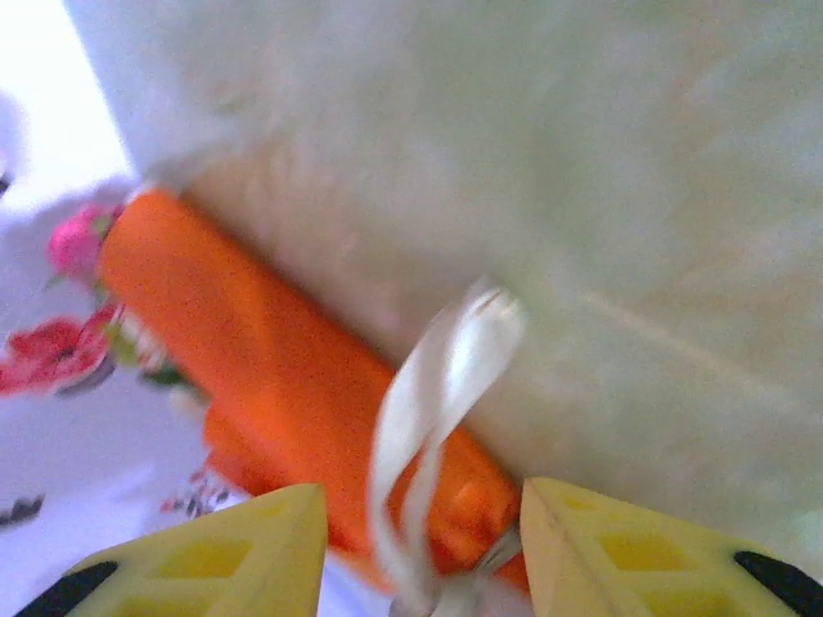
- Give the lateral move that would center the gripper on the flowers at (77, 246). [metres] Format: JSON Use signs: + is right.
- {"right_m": -0.186}
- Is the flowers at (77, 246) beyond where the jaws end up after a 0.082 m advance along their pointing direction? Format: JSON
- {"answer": true}
